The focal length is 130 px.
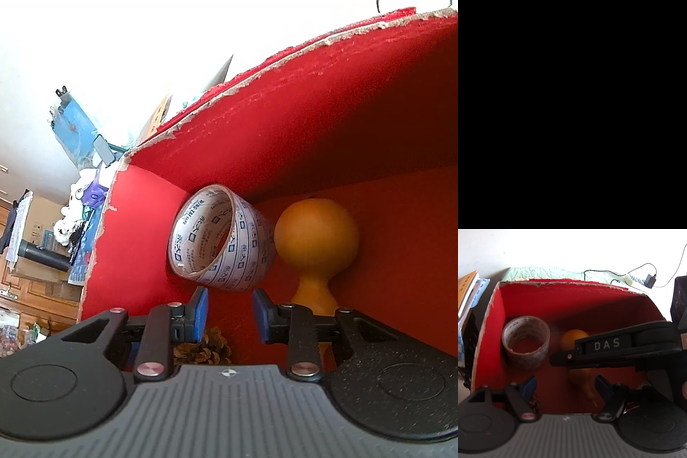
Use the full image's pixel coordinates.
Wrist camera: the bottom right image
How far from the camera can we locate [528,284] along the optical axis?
0.17m

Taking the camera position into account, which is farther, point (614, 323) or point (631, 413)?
point (614, 323)

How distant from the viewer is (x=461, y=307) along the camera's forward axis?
242 millimetres

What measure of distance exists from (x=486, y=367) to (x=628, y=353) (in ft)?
0.42

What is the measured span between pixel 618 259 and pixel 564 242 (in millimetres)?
287

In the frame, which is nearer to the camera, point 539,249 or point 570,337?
point 570,337

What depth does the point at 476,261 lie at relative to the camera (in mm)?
368

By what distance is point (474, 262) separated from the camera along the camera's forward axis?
365 millimetres

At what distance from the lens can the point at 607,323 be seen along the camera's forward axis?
0.29 m

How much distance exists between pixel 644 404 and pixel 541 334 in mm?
209

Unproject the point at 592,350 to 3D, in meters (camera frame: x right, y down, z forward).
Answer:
(0.015, 0.005, 0.096)

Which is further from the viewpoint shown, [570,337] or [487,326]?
[570,337]

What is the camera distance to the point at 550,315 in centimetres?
23.8

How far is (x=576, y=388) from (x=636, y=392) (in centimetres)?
14.2

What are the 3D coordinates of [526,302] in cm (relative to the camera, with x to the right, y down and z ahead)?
(-7.7, -6.9, 20.1)

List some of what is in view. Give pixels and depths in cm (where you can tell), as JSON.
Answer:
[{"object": "red-lined box", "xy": [493, 328], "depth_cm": 14.0}, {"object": "pine cone", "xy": [534, 402], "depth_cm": 16.0}, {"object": "orange gourd", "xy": [574, 338]}, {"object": "pale green cloth", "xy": [545, 273], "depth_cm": 45.7}]

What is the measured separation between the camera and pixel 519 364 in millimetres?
196

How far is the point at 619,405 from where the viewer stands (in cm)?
6.9
